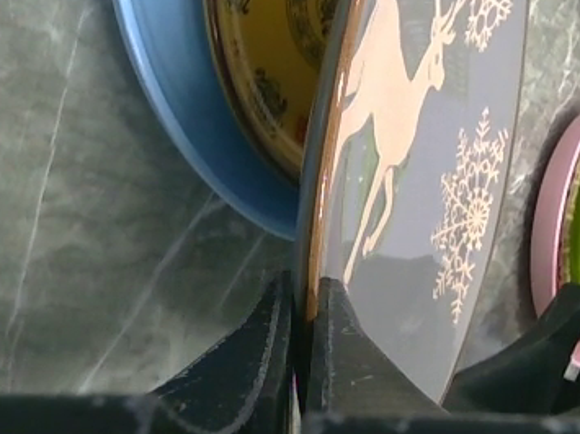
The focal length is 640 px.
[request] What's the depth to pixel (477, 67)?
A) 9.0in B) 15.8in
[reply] A
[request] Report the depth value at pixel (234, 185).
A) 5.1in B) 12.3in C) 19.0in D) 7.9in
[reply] D
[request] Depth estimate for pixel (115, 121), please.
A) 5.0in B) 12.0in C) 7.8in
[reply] C
